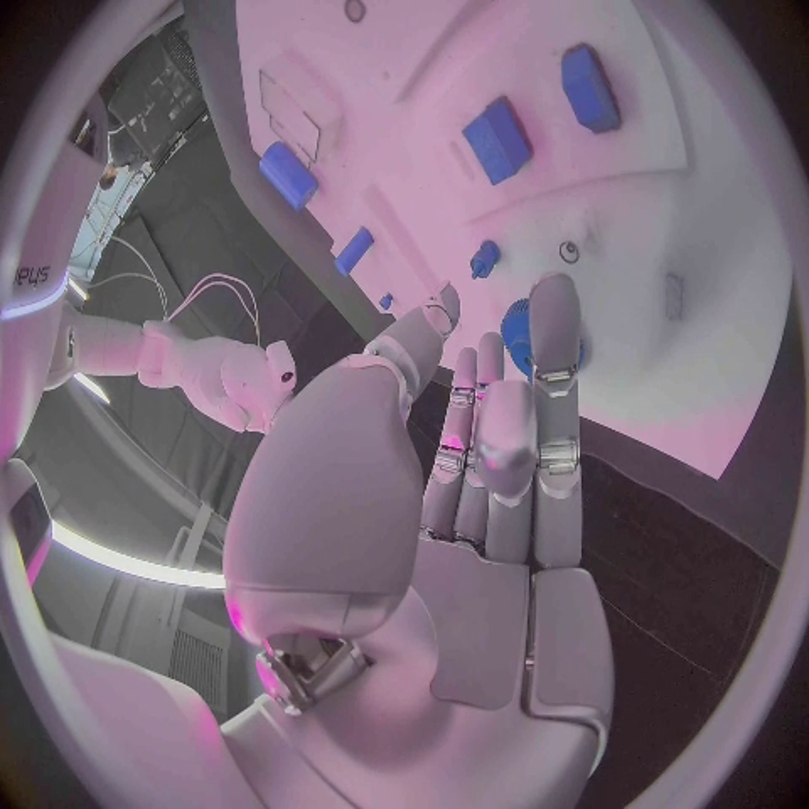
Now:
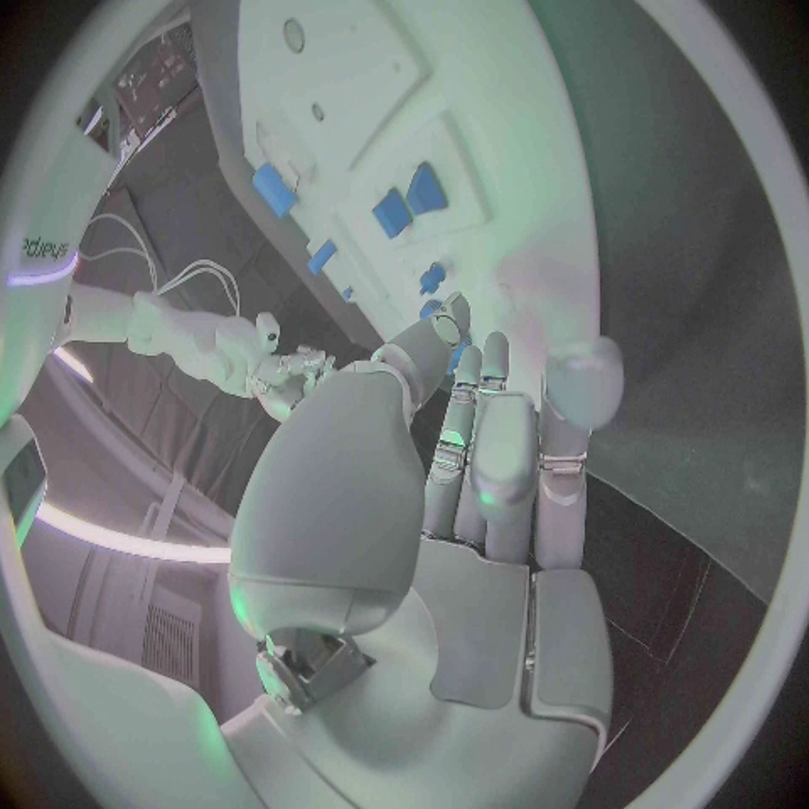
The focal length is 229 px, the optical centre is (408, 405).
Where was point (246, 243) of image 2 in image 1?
[267, 264]
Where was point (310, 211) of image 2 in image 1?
[336, 196]
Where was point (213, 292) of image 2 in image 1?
[234, 316]
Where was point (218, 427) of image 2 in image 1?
[244, 452]
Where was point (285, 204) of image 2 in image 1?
[302, 190]
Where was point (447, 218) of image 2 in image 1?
[600, 150]
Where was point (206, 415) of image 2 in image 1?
[232, 440]
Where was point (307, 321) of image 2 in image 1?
[333, 340]
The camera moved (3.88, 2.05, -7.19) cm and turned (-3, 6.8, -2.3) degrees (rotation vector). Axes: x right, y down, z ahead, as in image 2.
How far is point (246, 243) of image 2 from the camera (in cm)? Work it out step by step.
Same point in image 1: (267, 264)
Lens distortion: too large to triangulate
Depth by eye ≈ 93.1 cm
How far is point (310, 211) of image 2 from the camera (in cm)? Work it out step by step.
Same point in image 1: (336, 196)
Lens distortion: too large to triangulate
Depth by eye ≈ 24.3 cm
